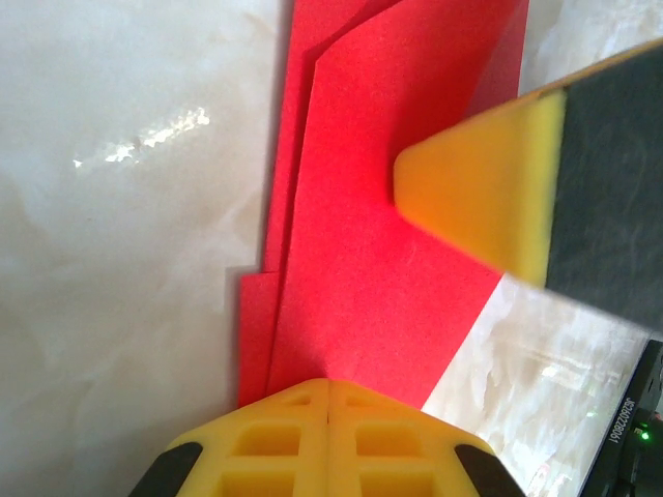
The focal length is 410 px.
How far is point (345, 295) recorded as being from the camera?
0.094 meters

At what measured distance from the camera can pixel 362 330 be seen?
10.0 cm

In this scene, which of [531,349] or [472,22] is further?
[531,349]

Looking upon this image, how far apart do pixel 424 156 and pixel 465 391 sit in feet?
0.313

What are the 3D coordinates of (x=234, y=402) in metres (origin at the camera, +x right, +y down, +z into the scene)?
(-0.018, 0.030, 0.080)

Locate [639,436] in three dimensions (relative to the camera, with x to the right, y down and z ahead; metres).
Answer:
(0.231, 0.135, 0.296)

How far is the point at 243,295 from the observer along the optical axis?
3.04 inches

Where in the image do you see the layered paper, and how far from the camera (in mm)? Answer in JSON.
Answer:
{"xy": [383, 239], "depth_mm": 100}

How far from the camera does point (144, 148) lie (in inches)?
2.46

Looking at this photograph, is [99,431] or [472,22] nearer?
[99,431]

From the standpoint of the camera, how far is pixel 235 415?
0.073 metres

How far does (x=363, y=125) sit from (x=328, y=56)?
16 millimetres

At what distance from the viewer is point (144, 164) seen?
63 millimetres

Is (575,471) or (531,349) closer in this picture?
(531,349)

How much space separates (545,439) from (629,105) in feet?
0.684

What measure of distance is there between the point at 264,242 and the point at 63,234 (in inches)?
1.32

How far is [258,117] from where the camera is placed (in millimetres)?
75

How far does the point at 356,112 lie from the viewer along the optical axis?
8.6 centimetres
